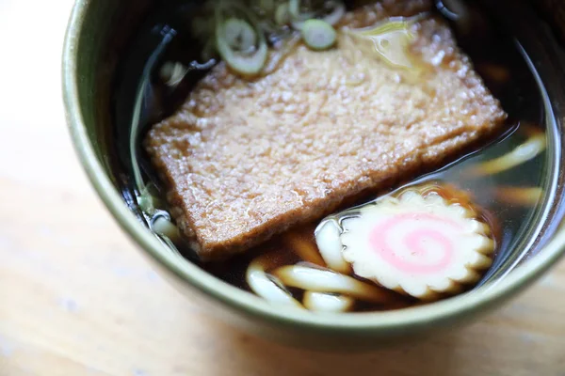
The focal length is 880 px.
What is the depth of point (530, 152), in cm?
26.6
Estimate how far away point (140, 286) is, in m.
0.260
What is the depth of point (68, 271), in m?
0.263
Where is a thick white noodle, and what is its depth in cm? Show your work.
Position in the image: (330, 283)
Edge pixels: (274, 271), (392, 296)
Size in pixels = sqrt((392 - 274)^2 + (296 - 271)^2) = 121 px
Actual size ≈ 3.3 cm
Depth = focal length * actual size / size in pixels = 880 * 3.3 / 121 = 24.0 cm
